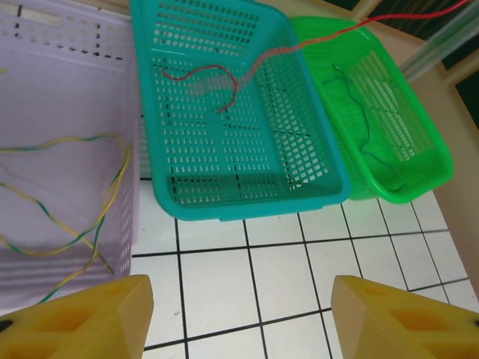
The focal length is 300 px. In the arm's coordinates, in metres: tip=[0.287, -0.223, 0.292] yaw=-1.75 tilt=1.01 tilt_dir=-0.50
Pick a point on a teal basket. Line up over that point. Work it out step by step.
Teal basket: pixel (263, 157)
Where the gripper would land: (124, 318)
Gap right in the picture: about 0.176 m
Gap up in the picture: about 0.244 m
Picture right, in the arm's axes = (cos(yaw), sin(yaw)) = (cos(-1.75), sin(-1.75)) = (-0.178, -0.984)
Picture up, in the arm's axes = (-sin(yaw), cos(yaw)) = (0.984, -0.178)
Move = gap right * picture right + gap up * picture up = 0.176 * (-0.178, -0.984) + 0.244 * (0.984, -0.178) = (0.209, -0.217) m
Goal = tip + move = (0.287, -0.223) + (0.209, -0.217) = (0.496, -0.440) m
Distance to move = sqrt(0.209^2 + (-0.217)^2) = 0.301 m
Lined up before moving (within 0.02 m)? 0.301 >= 0.02, so no
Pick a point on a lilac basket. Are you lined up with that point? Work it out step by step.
Lilac basket: pixel (69, 80)
Where the gripper would land: (124, 318)
Gap right in the picture: about -0.122 m
Gap up in the picture: about 0.290 m
Picture right, in the arm's axes = (cos(yaw), sin(yaw)) = (cos(-1.75), sin(-1.75)) = (-0.178, -0.984)
Picture up, in the arm's axes = (-sin(yaw), cos(yaw)) = (0.984, -0.178)
Move = gap right * picture right + gap up * picture up = -0.122 * (-0.178, -0.984) + 0.290 * (0.984, -0.178) = (0.307, 0.068) m
Goal = tip + move = (0.287, -0.223) + (0.307, 0.068) = (0.594, -0.155) m
Distance to move = sqrt(0.307^2 + 0.068^2) = 0.314 m
Lined up (within 0.02 m)? 0.314 >= 0.02, so no
